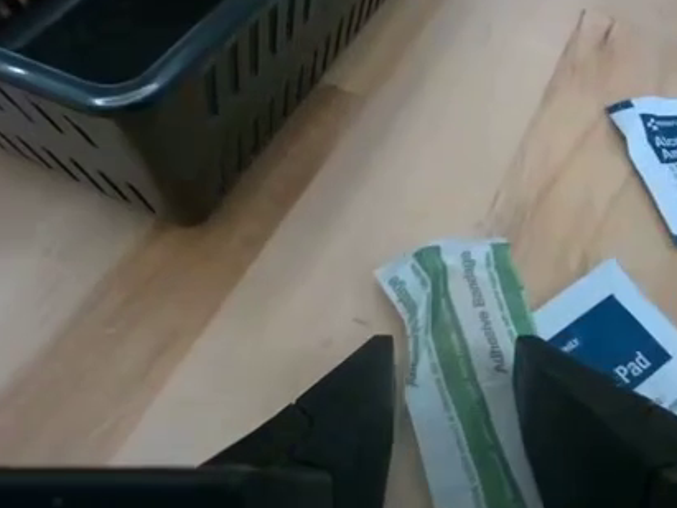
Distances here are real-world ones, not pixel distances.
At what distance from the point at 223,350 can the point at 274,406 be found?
0.65 inches

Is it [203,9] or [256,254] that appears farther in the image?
[203,9]

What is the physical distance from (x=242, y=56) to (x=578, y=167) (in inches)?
3.56

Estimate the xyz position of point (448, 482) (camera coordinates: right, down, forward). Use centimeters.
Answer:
(2.1, 4.3, 9.6)

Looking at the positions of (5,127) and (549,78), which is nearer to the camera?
(5,127)

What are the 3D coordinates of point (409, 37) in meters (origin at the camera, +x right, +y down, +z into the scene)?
(0.023, -0.068, 0.168)

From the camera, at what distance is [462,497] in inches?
3.73

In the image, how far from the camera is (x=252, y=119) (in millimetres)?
121

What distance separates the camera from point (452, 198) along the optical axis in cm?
13.3

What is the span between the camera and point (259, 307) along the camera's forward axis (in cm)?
11.8

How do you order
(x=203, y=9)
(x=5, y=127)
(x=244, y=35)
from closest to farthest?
1. (x=244, y=35)
2. (x=5, y=127)
3. (x=203, y=9)

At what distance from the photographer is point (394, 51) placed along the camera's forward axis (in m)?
0.164

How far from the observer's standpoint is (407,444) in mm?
101

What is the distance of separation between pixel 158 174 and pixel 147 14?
9.4 cm

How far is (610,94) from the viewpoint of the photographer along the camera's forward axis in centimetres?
15.2

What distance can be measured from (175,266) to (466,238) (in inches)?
2.65

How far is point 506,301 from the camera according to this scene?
11.6 centimetres

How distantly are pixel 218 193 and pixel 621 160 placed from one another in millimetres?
106

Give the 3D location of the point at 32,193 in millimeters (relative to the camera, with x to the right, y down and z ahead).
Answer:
(-72, -14, 137)

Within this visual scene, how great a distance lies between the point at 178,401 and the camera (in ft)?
0.353

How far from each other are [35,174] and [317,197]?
6.9 cm

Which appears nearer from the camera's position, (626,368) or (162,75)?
(162,75)

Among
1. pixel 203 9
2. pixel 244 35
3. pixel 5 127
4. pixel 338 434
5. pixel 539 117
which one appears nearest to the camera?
pixel 338 434
